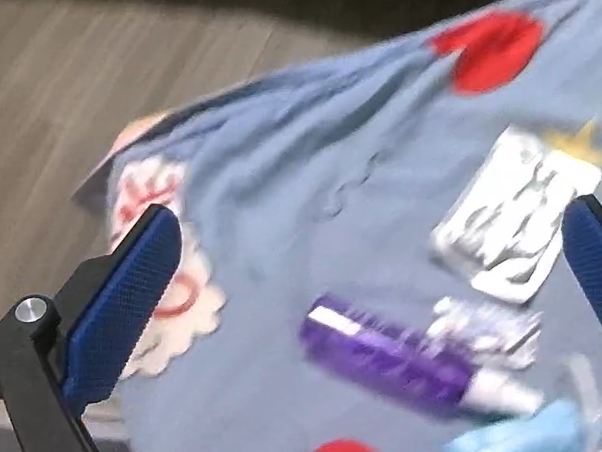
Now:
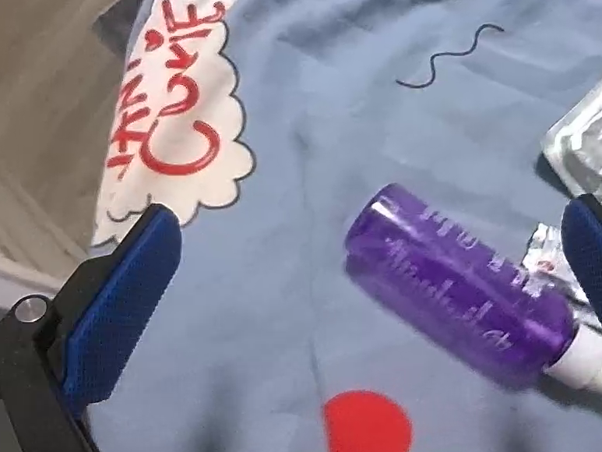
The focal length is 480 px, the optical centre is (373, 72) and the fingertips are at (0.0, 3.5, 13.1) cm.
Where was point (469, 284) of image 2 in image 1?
[389, 354]
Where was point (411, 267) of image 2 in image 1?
[348, 349]
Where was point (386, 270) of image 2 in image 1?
[332, 354]
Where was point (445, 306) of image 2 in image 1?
[378, 372]
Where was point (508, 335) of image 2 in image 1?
[426, 385]
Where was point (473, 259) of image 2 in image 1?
[390, 336]
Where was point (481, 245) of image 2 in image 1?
[393, 324]
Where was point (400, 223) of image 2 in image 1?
[334, 319]
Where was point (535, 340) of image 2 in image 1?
[446, 385]
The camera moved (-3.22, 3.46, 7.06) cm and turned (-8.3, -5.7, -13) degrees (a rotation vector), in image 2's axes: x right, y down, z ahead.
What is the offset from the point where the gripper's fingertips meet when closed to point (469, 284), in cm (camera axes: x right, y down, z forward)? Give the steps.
Match in image 1: (389, 354)
Lens distortion: too large to triangulate
Estimated depth ≈ 14.7 cm
Right of the camera ≈ 3.2 cm
Down from the camera ≈ 7.1 cm
From the fingertips = (right, down, depth) − fingertips = (3.2, 7.1, 14.7) − (0.0, 3.5, 13.1) = (3.2, 3.6, 1.6) cm
Between the fingers? no
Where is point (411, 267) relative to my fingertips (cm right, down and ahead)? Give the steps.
Match in image 1: (348, 349)
Lens distortion: too large to triangulate
Estimated depth ≈ 15.5 cm
Right of the camera ≈ 1.3 cm
Down from the camera ≈ 6.7 cm
From the fingertips = (right, down, depth) − fingertips = (1.3, 6.7, 15.5) − (0.0, 3.5, 13.1) = (1.3, 3.2, 2.4) cm
Between the fingers? no
